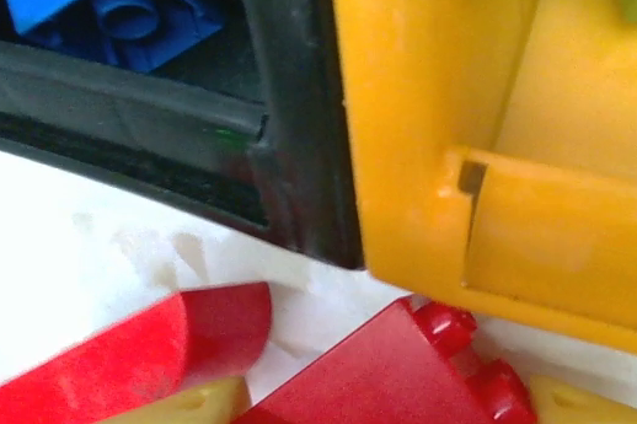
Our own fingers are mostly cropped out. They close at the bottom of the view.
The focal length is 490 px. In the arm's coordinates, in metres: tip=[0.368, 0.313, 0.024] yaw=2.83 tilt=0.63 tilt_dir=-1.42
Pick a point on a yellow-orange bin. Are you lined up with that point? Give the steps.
Yellow-orange bin: at (422, 107)
Spot straight below the gripper: (376, 405)
Error right in the image ≈ 0.020 m
Error up in the image ≈ 0.041 m
Image right, in the arm's axes = (cos(yaw), sin(yaw)) = (cos(2.83), sin(2.83)) = (-0.952, 0.307)
Image up, in the arm's axes = (-sin(yaw), cos(yaw)) = (-0.307, -0.952)
Move = error right × image right + error up × image up = 0.020 × (-0.952, 0.307) + 0.041 × (-0.307, -0.952) = (-0.032, -0.033) m
Target = tip + move = (0.368, 0.313) + (-0.032, -0.033) = (0.336, 0.280) m
Distance to move = √((-0.032)² + (-0.033)²) = 0.046 m
Lined up (within 0.02 m)? 0.046 ≥ 0.02, so no
